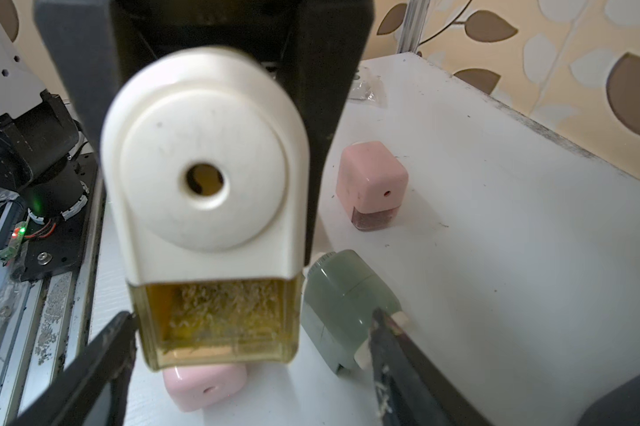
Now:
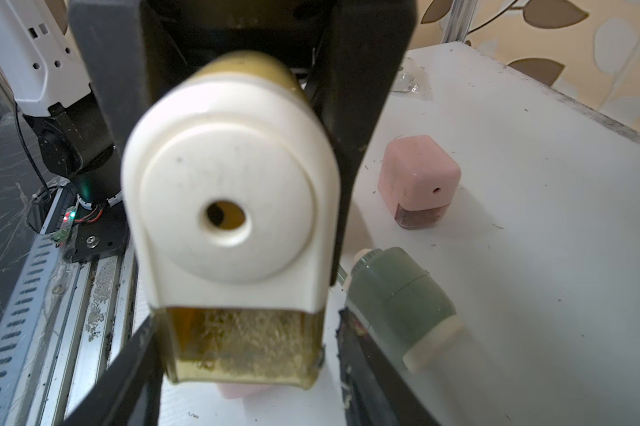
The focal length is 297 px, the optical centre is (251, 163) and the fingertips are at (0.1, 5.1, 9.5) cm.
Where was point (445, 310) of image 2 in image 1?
[392, 307]
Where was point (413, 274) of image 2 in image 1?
[363, 274]
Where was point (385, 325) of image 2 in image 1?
[337, 325]
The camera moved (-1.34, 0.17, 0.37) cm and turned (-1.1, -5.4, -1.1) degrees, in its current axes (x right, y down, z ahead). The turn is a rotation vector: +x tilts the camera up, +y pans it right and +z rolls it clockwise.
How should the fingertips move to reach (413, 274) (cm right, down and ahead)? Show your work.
Match in image 1: (363, 274)
Lens distortion: small
Without the rotation = (363, 274) rotated by (1.1, 5.4, 1.1) degrees = (393, 274)
Shift in x = 393 − 413 = -20 px
Pixels from centre = 393 − 251 = 142 px
Depth = (focal length × move right − pixels from centre × move ahead) ÷ shift = (297 × (-1.34) − 142 × 0.37) ÷ (-20) = (-397.98 − 52.54) ÷ (-20) = -450.52 ÷ (-20) = 22.5 cm
Right of the camera ≈ 12.2 cm
Down from the camera ≈ 7.9 cm
From the fingertips = (right, down, depth) − fingertips = (12.2, 7.9, 22.5) − (0.1, 5.1, 9.5) = (12.1, 2.8, 13.0) cm
If I closed now, would that point be between the fingertips? no
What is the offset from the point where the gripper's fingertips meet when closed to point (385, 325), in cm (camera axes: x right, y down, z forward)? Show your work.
Match in image 1: (337, 325)
Lens distortion: small
Without the rotation = (337, 325) rotated by (1.1, 5.4, 1.1) degrees = (364, 325)
Shift in x = 364 − 385 = -21 px
Pixels from centre = 364 − 251 = 113 px
Depth = (focal length × move right − pixels from centre × move ahead) ÷ shift = (297 × (-1.34) − 113 × 0.37) ÷ (-21) = (-397.98 − 41.81) ÷ (-21) = -439.79 ÷ (-21) = 20.9 cm
Right of the camera ≈ 9.4 cm
Down from the camera ≈ 10.6 cm
From the fingertips = (right, down, depth) − fingertips = (9.4, 10.6, 20.9) − (0.1, 5.1, 9.5) = (9.3, 5.5, 11.4) cm
If I closed now, would that point be between the fingertips? no
